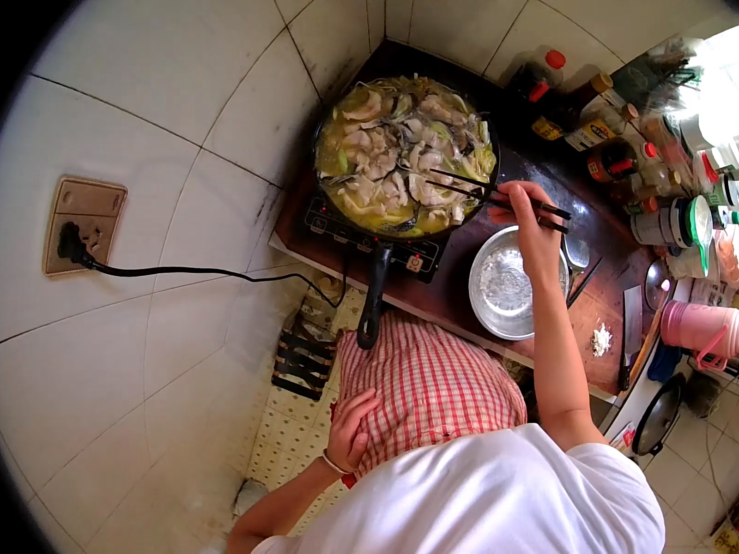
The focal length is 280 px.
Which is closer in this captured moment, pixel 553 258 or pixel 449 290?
pixel 553 258

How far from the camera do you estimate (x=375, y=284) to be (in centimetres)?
43.1

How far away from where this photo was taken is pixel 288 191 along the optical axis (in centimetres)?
59.5

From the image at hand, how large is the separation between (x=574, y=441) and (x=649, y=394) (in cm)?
83.9

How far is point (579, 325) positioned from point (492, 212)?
48.9 cm

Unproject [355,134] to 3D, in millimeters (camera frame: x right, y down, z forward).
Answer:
(-29, -239, 435)

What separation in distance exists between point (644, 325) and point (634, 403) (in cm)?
29.8

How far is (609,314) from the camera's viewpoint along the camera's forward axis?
555 mm

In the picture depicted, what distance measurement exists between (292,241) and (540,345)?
0.519m

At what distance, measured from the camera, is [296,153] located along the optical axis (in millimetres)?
544

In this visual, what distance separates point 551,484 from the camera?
15.5cm

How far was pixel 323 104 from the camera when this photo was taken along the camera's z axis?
1.696 feet

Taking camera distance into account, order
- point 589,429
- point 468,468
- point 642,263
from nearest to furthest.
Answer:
point 468,468 → point 589,429 → point 642,263

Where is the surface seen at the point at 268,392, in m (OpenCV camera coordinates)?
(-0.564, 0.614, 1.390)

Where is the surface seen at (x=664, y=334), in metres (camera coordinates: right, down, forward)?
(0.932, 0.171, 0.515)

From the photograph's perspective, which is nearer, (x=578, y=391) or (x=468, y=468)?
(x=468, y=468)

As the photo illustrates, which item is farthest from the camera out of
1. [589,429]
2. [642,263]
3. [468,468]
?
[642,263]

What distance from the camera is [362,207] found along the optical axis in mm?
446

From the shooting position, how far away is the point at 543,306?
0.969 ft

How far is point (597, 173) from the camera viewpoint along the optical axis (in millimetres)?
482

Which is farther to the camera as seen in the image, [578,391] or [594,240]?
[594,240]

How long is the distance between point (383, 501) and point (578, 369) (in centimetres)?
29.4

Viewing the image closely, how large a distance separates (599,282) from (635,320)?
19.7 centimetres
